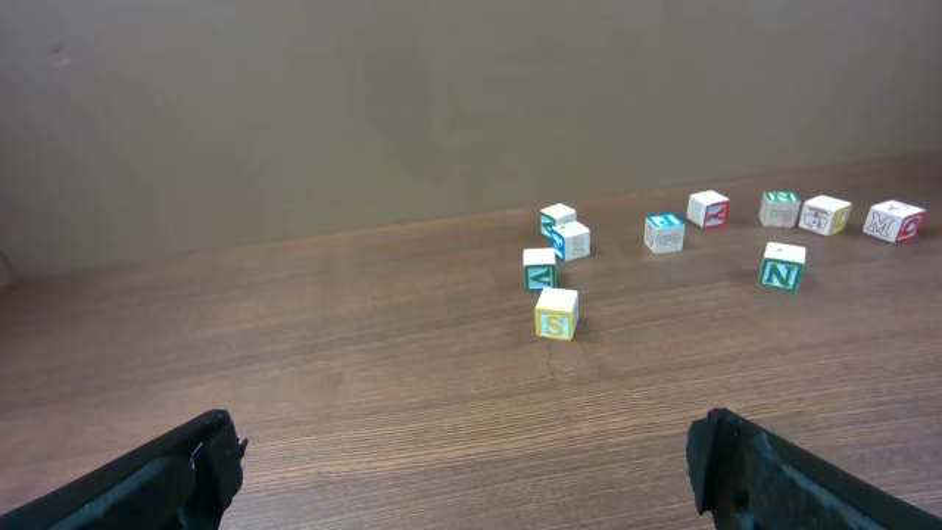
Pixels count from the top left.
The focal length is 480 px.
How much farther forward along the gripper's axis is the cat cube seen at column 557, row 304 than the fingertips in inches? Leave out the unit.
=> 10.2
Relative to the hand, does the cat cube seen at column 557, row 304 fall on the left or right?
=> right
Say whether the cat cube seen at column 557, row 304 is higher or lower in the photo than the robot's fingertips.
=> higher
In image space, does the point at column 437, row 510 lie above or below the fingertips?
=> below
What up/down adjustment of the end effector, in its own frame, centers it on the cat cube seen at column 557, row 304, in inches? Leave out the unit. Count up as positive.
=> -4.9
